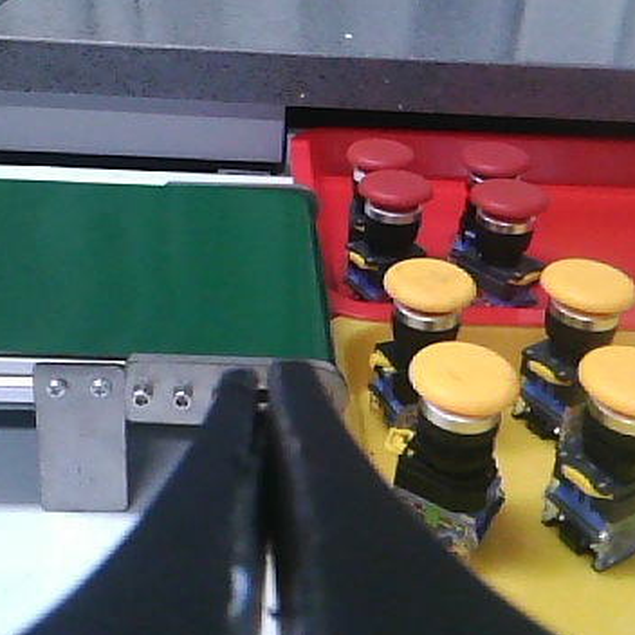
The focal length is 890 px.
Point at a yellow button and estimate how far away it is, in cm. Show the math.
Pixel: (466, 379)
Opposite edges: (411, 362), (515, 396)
Apparent size = √((515 − 411)² + (396 − 362)²) = 109 px
Physical size ≈ 3.7 cm
Distance = focal length × physical size ÷ apparent size = 890 × 3.7 ÷ 109 = 30.2 cm
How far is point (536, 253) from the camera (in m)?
0.550
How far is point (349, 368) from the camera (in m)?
0.412
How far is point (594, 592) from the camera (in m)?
0.322
